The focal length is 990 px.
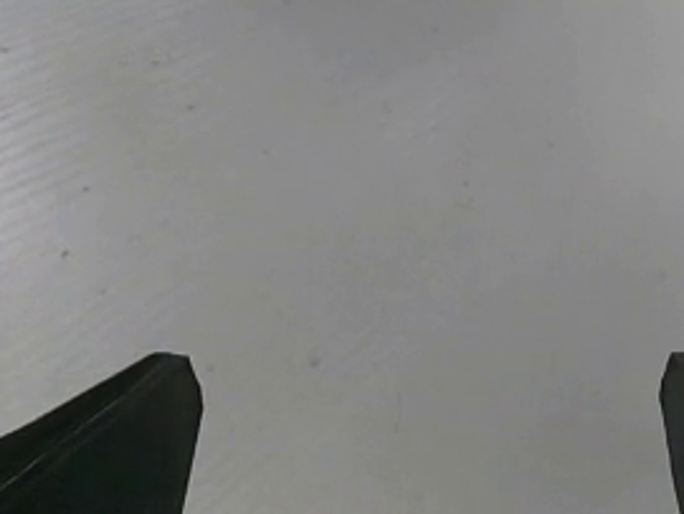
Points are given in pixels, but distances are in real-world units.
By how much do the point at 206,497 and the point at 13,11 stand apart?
15.5 centimetres

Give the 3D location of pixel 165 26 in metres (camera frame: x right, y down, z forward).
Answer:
(-0.056, -0.075, 0.332)

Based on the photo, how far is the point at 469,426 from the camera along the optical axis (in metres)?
0.343

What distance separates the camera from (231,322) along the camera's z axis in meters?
0.313

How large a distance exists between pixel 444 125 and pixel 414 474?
132 millimetres

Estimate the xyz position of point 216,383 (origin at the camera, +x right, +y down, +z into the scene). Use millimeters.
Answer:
(-37, 38, 305)

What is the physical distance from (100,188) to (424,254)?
0.374 ft

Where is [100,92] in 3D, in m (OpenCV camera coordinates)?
(-0.073, -0.050, 0.314)

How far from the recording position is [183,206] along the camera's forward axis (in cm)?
31.7

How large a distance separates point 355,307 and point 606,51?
18.6 cm

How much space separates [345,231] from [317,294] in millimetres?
26

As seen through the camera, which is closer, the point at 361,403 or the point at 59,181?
the point at 59,181

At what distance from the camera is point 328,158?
34.7cm

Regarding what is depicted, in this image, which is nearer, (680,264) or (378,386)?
(378,386)

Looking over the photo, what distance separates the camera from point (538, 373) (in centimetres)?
36.4

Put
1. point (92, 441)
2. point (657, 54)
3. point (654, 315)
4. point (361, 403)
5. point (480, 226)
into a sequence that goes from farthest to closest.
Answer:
point (657, 54)
point (654, 315)
point (480, 226)
point (361, 403)
point (92, 441)

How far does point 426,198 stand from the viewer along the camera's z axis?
36.2cm

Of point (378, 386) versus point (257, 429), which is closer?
point (257, 429)

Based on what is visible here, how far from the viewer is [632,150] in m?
0.424

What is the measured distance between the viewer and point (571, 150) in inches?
15.95

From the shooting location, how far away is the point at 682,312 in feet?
1.345

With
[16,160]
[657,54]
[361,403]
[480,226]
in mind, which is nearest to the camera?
[16,160]

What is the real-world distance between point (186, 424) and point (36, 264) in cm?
15.4
